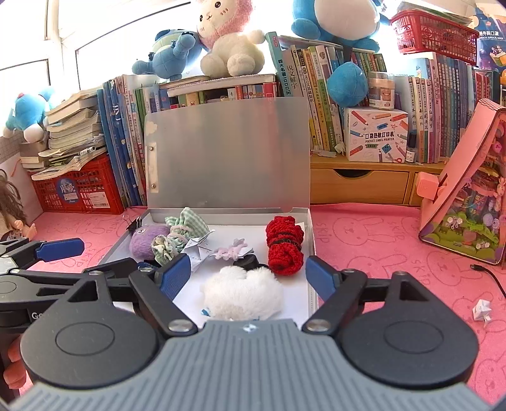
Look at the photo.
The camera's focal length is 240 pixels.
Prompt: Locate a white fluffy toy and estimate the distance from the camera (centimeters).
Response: (243,292), 22.7 cm

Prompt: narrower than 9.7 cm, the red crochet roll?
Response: yes

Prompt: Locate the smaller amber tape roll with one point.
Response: I can't see the smaller amber tape roll here.

